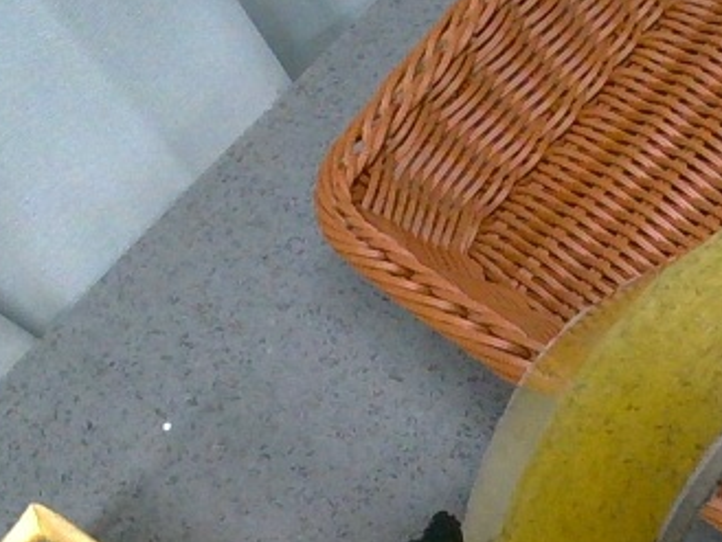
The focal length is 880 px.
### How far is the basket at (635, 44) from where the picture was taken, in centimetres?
35.4 centimetres.

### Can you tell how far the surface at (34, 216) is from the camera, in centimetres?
38.3 centimetres.

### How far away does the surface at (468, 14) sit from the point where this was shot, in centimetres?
31.6 centimetres.

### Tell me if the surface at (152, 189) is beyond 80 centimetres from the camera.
No.

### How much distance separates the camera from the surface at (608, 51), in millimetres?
348 millimetres.

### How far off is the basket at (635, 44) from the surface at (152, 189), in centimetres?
21.6 centimetres.

